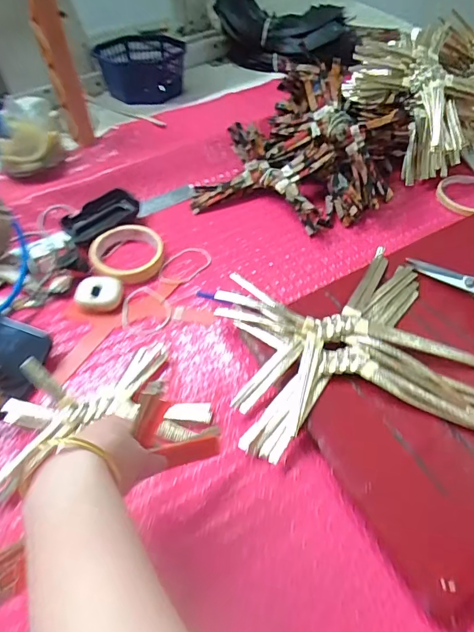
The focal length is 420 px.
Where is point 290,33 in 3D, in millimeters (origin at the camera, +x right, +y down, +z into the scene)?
(100, -520, 782)

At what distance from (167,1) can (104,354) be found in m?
0.799

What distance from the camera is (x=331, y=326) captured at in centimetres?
44.7

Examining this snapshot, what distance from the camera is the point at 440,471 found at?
0.378 m

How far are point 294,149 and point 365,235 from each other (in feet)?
0.538

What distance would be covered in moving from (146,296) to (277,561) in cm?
32.0

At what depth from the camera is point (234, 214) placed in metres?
0.621

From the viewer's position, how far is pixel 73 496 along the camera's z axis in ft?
0.621

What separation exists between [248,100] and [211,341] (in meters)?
0.467

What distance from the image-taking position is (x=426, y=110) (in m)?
0.618

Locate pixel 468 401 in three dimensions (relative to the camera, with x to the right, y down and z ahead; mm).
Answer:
(227, 84, 413)

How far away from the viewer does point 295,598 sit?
0.338 m

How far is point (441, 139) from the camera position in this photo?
2.000 ft

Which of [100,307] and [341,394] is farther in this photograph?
[100,307]

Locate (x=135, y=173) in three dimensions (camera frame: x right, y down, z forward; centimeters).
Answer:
(-15.4, -21.4, 63.7)

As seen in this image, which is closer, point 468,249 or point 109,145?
point 468,249

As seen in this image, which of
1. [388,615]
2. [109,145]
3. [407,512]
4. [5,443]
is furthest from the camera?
[109,145]

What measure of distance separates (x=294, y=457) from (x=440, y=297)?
0.260 m

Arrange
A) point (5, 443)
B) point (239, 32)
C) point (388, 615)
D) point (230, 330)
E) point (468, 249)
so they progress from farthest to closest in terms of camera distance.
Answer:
point (239, 32) > point (468, 249) > point (230, 330) > point (5, 443) > point (388, 615)

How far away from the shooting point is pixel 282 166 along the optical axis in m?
0.629

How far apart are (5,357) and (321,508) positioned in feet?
1.166

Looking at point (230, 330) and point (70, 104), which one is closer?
point (230, 330)

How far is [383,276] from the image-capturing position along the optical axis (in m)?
0.513
